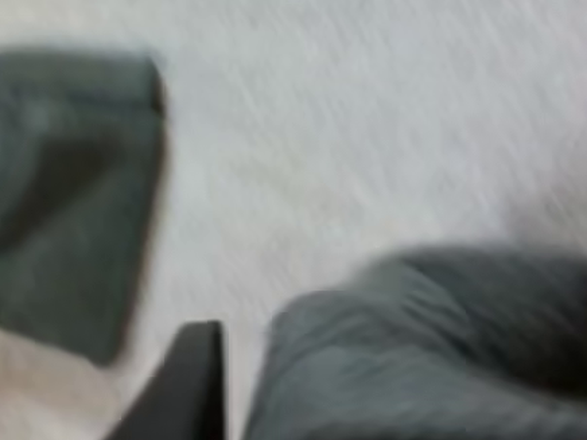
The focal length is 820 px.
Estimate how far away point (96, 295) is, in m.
0.434
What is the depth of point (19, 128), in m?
0.476
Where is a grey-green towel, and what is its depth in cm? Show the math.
Pixel: (41, 260)
Edges: (20, 333), (86, 52)
Size in pixels = sqrt((86 - 20)^2 + (333 - 52)^2) = 289 px
True size: about 16.2 cm
Distance from the camera = focal length * true size / size in pixels = 820 * 16.2 / 289 = 46.0 cm
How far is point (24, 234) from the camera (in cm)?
45.8
